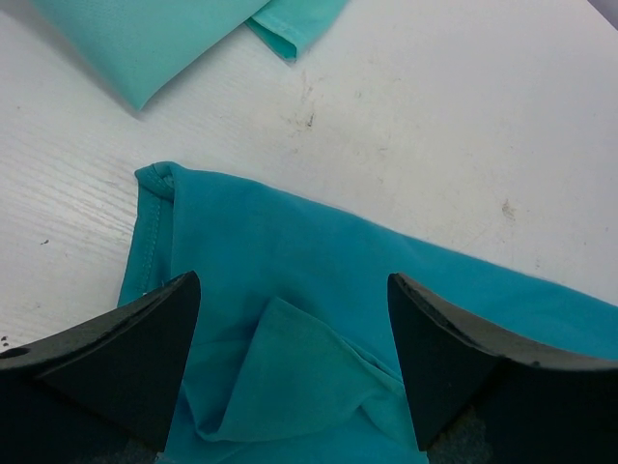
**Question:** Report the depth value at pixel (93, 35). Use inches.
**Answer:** Approx. 6.8 inches.

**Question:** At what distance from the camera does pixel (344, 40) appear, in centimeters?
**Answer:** Approx. 26.7 centimeters.

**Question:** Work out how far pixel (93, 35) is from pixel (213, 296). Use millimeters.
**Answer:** Approx. 136 millimeters.

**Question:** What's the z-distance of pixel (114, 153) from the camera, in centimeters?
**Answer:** Approx. 20.6 centimeters.

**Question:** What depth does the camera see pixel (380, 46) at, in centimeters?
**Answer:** Approx. 27.9 centimeters.

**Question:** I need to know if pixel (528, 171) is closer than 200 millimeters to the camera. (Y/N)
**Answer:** N.

